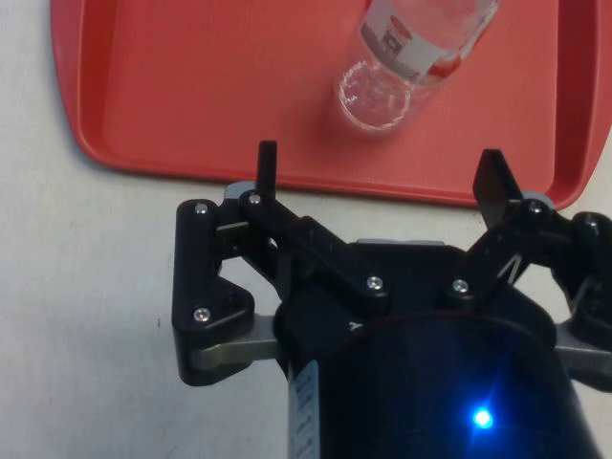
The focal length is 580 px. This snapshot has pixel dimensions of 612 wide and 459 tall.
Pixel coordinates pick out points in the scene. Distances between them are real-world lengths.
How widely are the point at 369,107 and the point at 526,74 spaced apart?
0.141 meters

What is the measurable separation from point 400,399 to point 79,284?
31.4 cm

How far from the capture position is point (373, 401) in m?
0.107

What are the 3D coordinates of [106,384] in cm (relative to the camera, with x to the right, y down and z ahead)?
(-12.7, 9.1, 36.9)

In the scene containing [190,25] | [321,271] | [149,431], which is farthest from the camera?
[190,25]

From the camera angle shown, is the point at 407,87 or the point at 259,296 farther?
the point at 259,296

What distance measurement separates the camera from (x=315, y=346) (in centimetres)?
13.0

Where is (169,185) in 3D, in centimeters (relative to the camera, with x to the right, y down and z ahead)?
(-9.2, -3.6, 38.9)

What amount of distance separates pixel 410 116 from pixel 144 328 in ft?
0.732

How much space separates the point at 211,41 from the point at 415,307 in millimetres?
321

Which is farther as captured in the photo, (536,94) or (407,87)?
(536,94)

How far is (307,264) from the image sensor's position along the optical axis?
149 mm

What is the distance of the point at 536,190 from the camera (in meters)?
0.417

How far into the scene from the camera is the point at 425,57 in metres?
0.277

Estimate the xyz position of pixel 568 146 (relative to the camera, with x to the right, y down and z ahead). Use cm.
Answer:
(18.4, -6.6, 41.4)

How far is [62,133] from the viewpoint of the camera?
1.265ft

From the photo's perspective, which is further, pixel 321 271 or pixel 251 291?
pixel 251 291

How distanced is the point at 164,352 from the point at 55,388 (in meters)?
0.069

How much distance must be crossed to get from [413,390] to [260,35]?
0.350 m

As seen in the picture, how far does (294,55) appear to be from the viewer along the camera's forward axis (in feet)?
1.341

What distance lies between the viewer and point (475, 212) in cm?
41.2

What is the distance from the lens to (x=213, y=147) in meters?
0.394

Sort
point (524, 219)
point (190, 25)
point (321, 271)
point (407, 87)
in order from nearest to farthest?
point (321, 271), point (524, 219), point (407, 87), point (190, 25)
